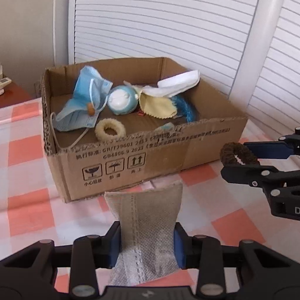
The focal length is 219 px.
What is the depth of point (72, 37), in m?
0.76
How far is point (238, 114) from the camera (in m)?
0.28
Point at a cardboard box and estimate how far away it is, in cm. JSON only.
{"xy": [138, 166], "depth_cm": 23.5}
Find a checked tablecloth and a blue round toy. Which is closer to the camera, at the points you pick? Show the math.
Checked tablecloth: pixel (3, 154), depth ≈ 27.0 cm
Blue round toy: pixel (122, 99), depth ≈ 30.0 cm
Depths: 27.0 < 30.0
Closer: checked tablecloth
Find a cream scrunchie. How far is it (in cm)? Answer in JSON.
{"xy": [111, 129], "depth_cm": 30.0}
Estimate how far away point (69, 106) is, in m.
0.28
